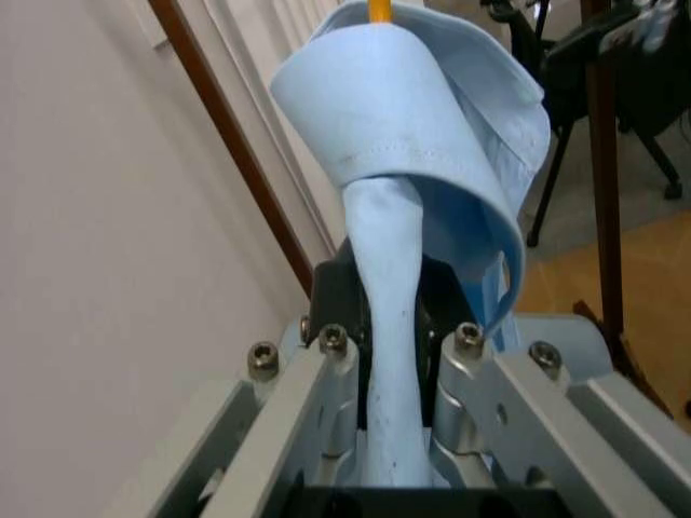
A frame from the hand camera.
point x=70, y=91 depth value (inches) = 21.9
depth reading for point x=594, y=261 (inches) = 54.6
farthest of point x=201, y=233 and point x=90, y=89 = point x=201, y=233
